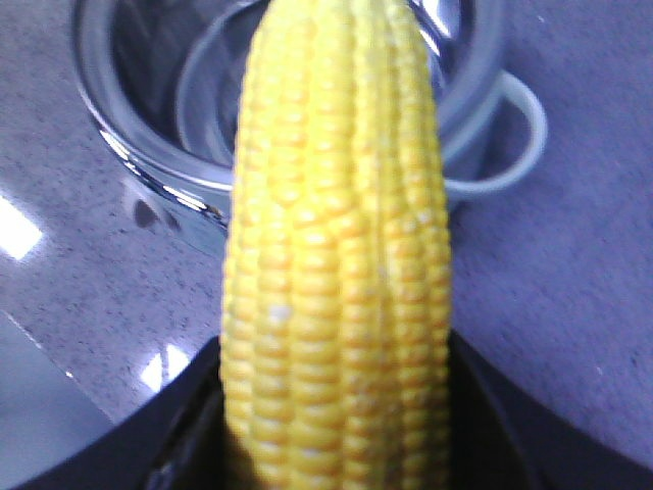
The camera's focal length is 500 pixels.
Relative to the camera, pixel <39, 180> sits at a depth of 40.9 cm.
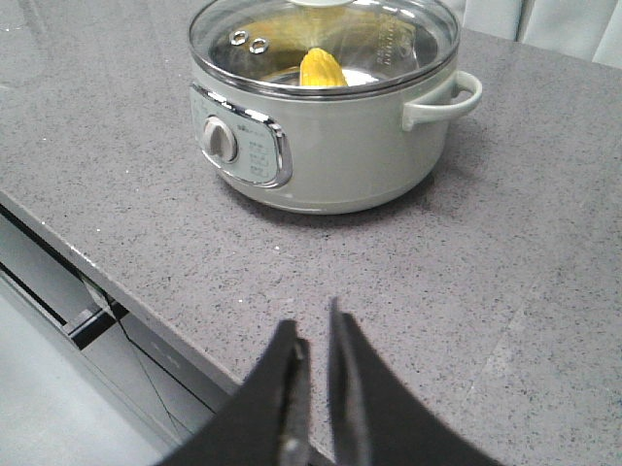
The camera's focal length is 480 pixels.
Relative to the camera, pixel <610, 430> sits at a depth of 30.8 cm.
